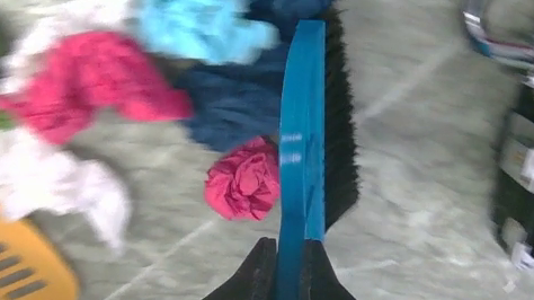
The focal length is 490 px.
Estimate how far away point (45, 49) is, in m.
0.173
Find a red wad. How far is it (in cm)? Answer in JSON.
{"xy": [242, 178], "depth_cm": 19.9}
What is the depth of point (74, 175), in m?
0.206
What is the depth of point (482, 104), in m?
0.226
